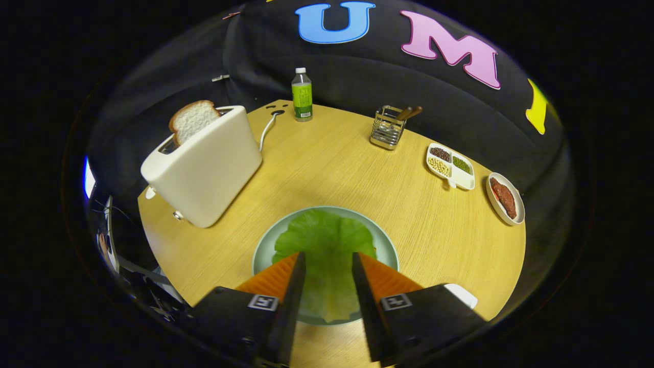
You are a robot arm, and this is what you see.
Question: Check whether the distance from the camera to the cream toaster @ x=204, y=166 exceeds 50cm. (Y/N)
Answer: N.

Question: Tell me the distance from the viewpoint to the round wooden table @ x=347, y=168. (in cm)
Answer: 36.4cm.

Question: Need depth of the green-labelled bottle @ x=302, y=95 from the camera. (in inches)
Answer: 16.5in.

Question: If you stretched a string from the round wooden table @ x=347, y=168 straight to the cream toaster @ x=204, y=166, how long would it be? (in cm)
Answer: 28.1cm.

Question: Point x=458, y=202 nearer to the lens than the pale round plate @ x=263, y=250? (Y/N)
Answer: N.

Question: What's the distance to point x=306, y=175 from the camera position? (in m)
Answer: 0.348m.

